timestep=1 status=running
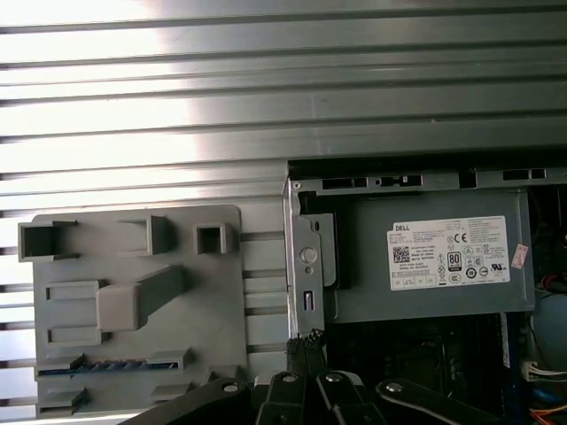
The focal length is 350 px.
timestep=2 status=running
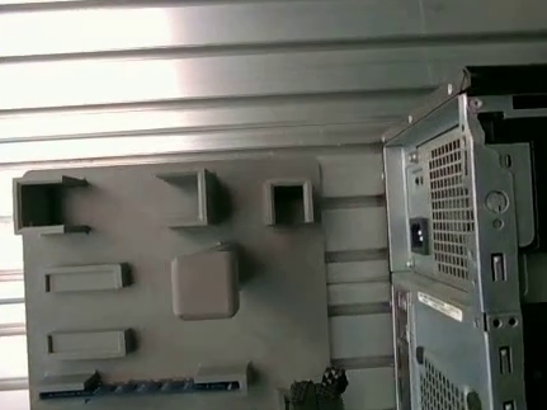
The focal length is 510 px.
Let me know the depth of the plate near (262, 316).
about 36.5cm
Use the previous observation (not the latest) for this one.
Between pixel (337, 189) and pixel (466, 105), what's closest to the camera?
pixel (337, 189)
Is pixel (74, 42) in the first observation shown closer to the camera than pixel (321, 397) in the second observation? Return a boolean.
false
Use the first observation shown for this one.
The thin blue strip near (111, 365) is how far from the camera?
about 35.1cm
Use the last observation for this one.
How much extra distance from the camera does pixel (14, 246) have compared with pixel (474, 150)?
about 16.9cm
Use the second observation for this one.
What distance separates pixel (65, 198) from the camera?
about 36.8cm
